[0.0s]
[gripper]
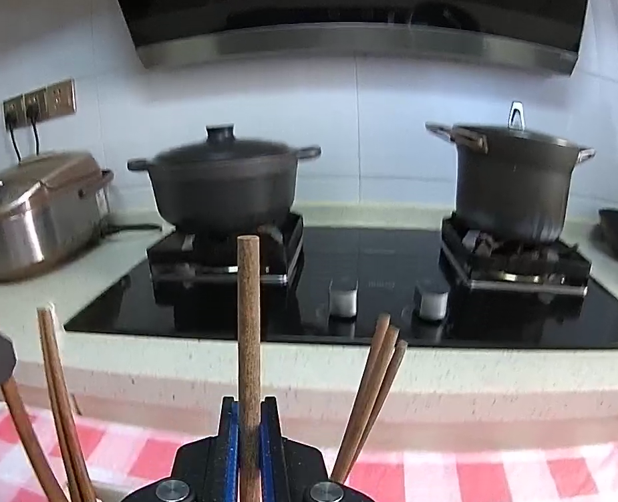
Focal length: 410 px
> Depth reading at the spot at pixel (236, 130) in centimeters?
88.3 centimetres.
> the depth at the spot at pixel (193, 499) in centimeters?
6.9 centimetres.
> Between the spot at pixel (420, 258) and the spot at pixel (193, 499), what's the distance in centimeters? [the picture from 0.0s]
63.6 centimetres.
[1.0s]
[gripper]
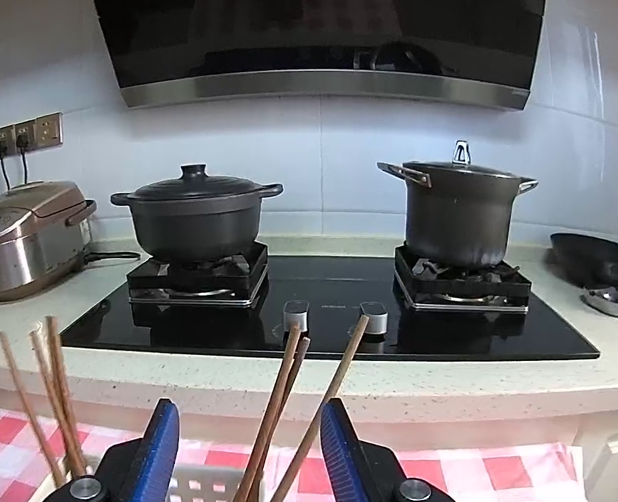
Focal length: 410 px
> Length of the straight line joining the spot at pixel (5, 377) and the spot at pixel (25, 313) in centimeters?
21.3 centimetres.
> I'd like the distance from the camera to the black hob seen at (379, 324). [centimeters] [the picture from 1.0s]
51.9 centimetres.
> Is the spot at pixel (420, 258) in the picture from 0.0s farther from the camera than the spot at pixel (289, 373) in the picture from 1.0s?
Yes.
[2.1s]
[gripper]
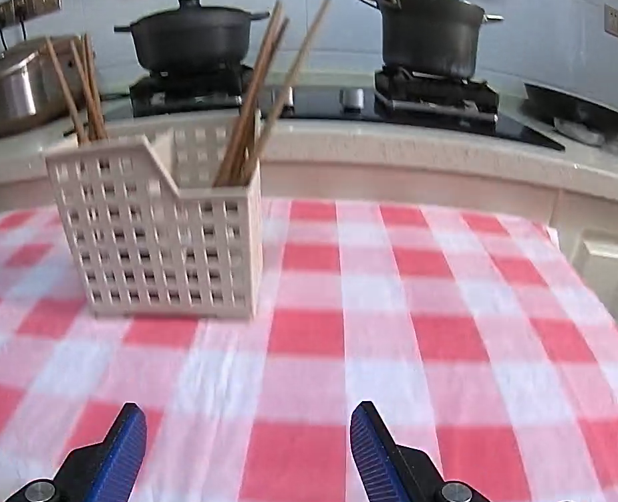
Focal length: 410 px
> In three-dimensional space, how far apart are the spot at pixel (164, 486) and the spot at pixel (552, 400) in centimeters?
26.5 centimetres.
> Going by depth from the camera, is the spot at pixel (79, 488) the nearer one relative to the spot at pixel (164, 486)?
Yes.
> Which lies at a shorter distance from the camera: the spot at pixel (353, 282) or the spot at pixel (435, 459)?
The spot at pixel (435, 459).
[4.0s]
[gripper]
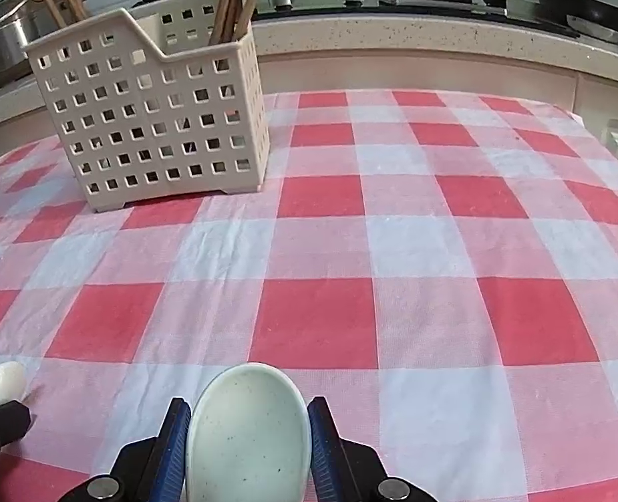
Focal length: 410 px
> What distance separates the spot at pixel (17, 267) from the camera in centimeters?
25.2 centimetres.
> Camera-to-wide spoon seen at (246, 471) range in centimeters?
10.0 centimetres.
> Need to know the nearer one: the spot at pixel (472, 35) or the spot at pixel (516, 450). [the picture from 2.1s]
The spot at pixel (516, 450).
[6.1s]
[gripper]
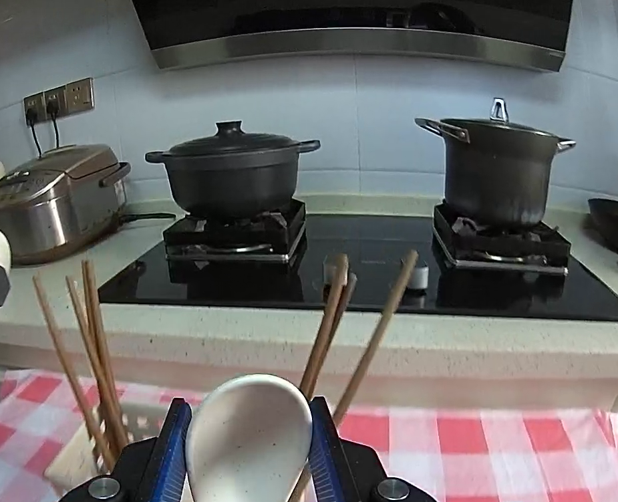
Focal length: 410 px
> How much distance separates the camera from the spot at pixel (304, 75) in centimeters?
90.0 centimetres.
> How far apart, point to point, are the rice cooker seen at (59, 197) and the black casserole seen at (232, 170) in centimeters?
37.1 centimetres.
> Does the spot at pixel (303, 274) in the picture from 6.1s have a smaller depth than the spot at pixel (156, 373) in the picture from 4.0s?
No.
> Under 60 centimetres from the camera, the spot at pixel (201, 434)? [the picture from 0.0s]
Yes.
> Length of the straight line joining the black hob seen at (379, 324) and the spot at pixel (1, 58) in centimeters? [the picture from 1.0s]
124.9 centimetres.
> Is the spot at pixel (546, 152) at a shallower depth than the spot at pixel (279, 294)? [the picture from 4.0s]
No.
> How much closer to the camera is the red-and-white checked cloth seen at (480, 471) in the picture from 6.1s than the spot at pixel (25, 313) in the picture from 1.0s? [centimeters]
26.1 centimetres.
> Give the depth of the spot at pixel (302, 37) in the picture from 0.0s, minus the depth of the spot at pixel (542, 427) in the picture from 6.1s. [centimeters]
31.8 centimetres.
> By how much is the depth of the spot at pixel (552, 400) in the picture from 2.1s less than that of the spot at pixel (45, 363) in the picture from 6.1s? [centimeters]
26.0 centimetres.
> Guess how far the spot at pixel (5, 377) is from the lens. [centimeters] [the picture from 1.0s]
43.3 centimetres.
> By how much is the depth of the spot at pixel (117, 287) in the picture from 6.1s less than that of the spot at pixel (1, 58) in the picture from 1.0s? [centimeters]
31.8 centimetres.
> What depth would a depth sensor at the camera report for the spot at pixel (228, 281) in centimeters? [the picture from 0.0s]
57.5 centimetres.
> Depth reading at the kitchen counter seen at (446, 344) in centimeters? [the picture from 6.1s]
41.3 centimetres.
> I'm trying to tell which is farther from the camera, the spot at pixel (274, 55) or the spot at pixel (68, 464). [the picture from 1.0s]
The spot at pixel (274, 55).
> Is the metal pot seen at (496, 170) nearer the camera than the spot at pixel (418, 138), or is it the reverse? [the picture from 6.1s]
The metal pot seen at (496, 170).
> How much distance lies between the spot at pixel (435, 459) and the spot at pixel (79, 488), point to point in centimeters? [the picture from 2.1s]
20.0 centimetres.
